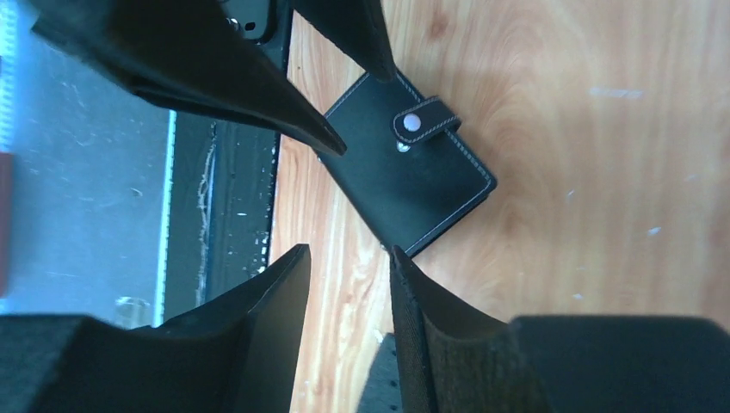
**Question:** Does pixel (679, 171) fall at a range of less than 80 mm from the camera?
a. No
b. Yes
**Answer:** a.

**Question:** Does pixel (696, 78) fall at a range of less than 420 mm from the camera?
a. Yes
b. No
**Answer:** a.

**Question:** Does pixel (373, 94) fall at a range of less than 94 mm from the camera?
a. Yes
b. No
**Answer:** b.

**Question:** Does pixel (368, 212) fall at a range of less than 140 mm from the camera?
a. Yes
b. No
**Answer:** b.

**Question:** Does pixel (389, 352) fall at a range of less than 390 mm from the camera?
a. No
b. Yes
**Answer:** b.

**Question:** Does pixel (392, 150) fall at a range of less than 400 mm from the camera?
a. Yes
b. No
**Answer:** a.

